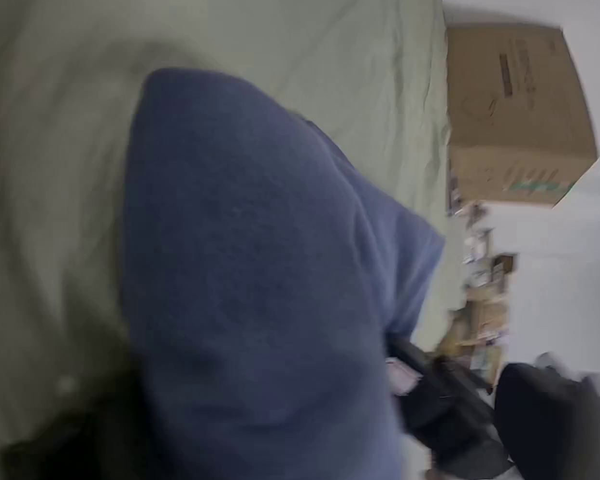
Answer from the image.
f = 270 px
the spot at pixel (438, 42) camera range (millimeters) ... 518
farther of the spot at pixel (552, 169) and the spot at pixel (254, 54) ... spot at pixel (552, 169)
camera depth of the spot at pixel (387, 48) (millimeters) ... 211
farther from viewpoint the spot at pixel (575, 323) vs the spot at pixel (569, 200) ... spot at pixel (575, 323)
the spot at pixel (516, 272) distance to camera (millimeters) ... 2365
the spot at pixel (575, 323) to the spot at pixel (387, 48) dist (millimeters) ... 3514
